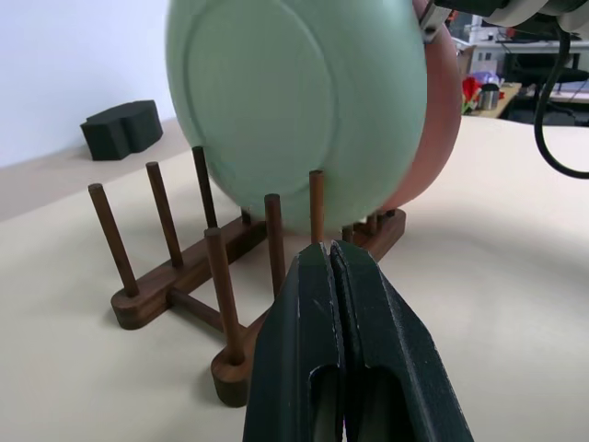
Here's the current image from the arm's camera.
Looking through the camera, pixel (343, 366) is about 6cm away.
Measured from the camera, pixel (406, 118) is 19cm away.
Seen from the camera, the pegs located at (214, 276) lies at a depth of 16cm.
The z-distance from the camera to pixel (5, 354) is 21cm.
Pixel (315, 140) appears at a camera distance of 20cm.
